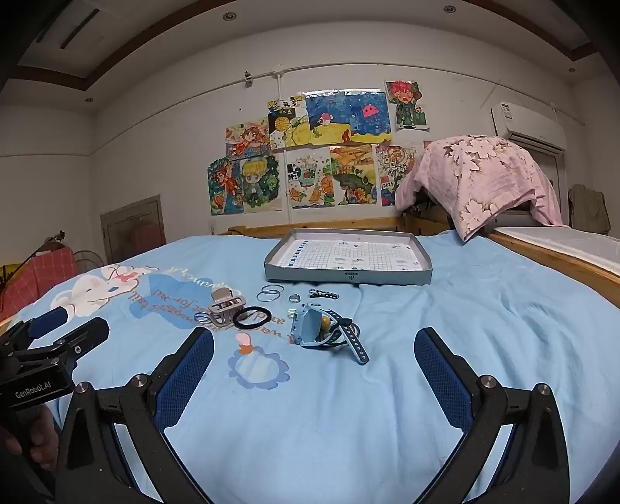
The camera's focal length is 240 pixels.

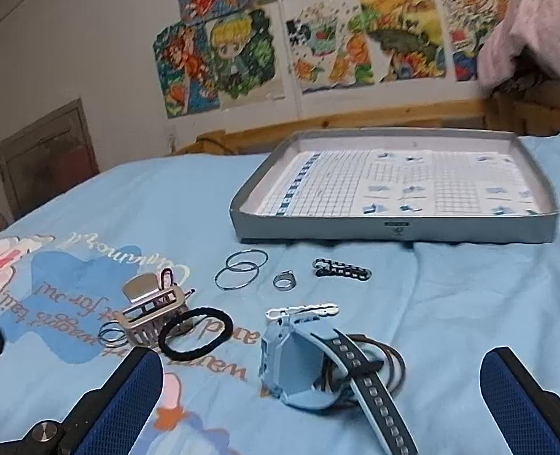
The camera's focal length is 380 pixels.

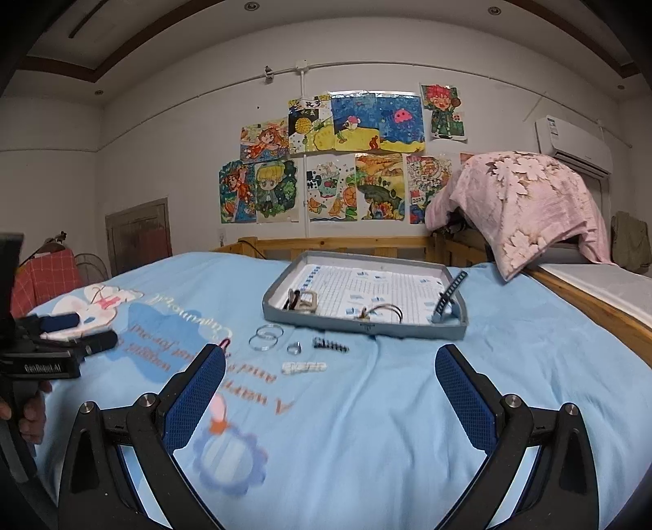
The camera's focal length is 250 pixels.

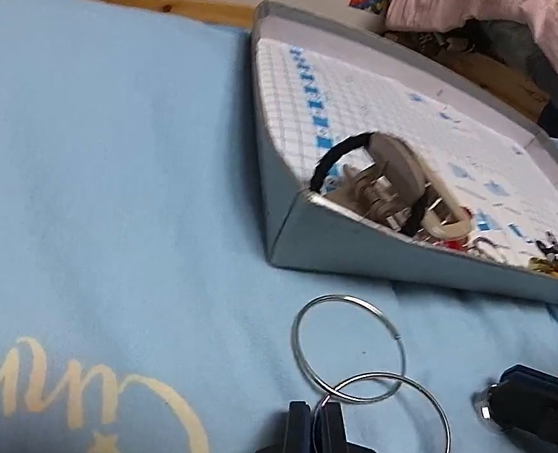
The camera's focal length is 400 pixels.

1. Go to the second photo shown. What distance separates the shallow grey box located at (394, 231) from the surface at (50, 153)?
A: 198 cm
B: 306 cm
A
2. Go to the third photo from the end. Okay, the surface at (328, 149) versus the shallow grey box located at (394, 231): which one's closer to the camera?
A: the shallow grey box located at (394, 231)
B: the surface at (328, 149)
A
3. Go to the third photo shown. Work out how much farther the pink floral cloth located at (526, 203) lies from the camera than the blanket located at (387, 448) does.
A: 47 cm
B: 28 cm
B
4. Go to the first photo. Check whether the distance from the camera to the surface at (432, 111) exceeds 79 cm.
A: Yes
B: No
A
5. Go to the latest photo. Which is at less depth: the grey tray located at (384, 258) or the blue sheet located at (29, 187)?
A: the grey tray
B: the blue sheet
B
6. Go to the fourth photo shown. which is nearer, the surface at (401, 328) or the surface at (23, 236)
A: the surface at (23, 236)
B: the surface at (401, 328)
A
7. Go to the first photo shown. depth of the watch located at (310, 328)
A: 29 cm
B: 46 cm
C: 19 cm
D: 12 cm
A
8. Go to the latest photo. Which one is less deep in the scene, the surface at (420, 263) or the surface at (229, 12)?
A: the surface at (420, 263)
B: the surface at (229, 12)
A
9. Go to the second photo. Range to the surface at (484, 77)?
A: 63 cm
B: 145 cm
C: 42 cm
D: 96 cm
D
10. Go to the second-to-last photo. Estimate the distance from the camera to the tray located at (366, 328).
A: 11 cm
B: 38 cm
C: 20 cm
B
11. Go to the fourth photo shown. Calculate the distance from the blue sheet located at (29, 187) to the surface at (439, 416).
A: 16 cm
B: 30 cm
A
